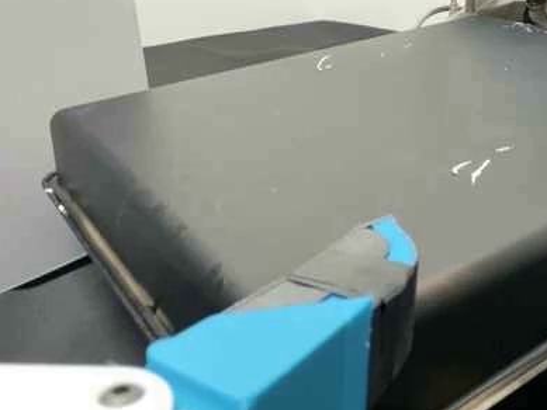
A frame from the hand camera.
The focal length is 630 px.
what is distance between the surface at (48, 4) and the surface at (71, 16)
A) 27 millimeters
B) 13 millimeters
B) 13 millimeters
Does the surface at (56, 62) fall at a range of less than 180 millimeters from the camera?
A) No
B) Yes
A) No
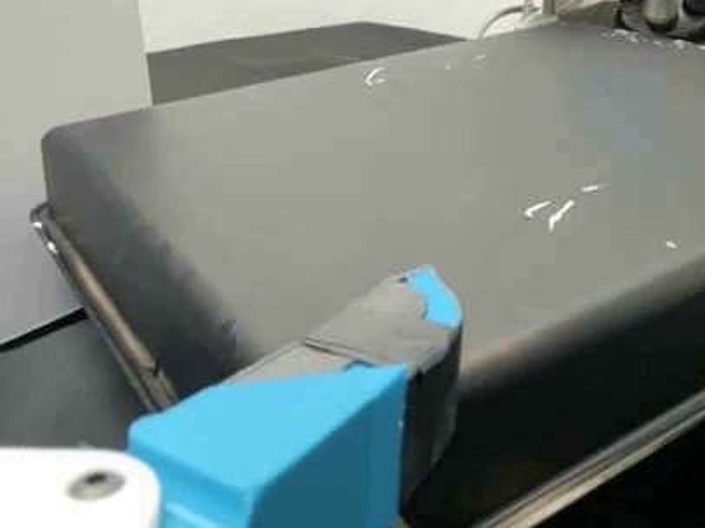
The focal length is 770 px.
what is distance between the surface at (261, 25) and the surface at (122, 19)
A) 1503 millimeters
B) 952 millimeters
B) 952 millimeters
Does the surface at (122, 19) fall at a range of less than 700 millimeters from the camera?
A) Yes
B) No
A) Yes
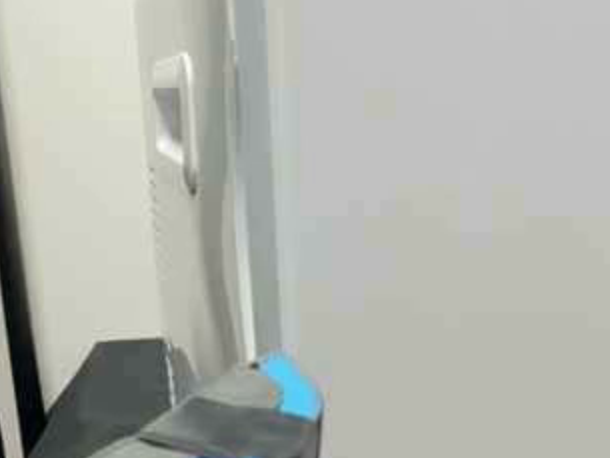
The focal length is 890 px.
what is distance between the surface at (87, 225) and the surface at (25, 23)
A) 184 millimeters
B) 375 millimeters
A) 184 millimeters
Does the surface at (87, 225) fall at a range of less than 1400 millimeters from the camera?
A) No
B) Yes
B) Yes
